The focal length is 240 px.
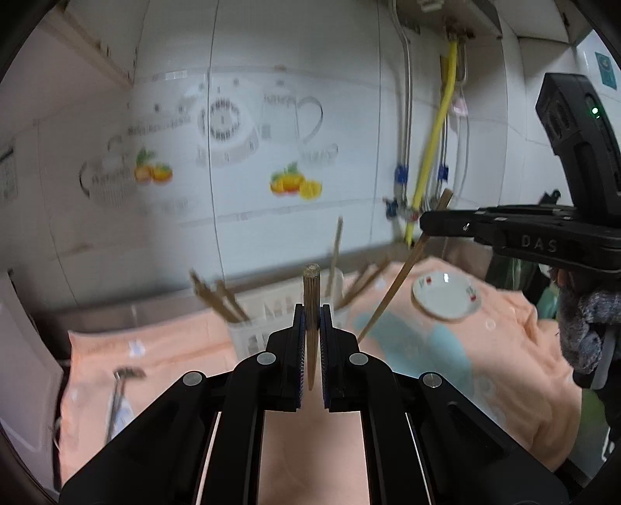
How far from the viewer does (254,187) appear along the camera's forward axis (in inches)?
14.88

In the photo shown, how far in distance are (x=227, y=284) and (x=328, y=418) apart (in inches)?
11.04

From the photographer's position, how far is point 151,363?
1.065 ft

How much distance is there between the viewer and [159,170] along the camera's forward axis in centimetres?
29.4

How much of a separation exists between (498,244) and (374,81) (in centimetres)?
44.5

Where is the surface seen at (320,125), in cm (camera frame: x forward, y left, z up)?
(38.1, -1.4, 22.2)

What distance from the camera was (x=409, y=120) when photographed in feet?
1.323

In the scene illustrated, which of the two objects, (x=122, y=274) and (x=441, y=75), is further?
(x=441, y=75)

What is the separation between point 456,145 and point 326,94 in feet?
1.467

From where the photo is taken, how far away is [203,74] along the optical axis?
260 millimetres

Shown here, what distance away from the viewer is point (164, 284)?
0.366 meters

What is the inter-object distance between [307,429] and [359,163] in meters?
0.474

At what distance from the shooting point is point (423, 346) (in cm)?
40.9

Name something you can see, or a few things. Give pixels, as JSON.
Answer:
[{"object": "chopstick", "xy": [311, 311]}]

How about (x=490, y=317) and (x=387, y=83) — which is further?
(x=490, y=317)

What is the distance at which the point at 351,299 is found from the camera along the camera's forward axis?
33.1 centimetres

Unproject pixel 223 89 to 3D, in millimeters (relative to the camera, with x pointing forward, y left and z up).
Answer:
(285, 136, 247)

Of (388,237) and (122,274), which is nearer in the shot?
(122,274)
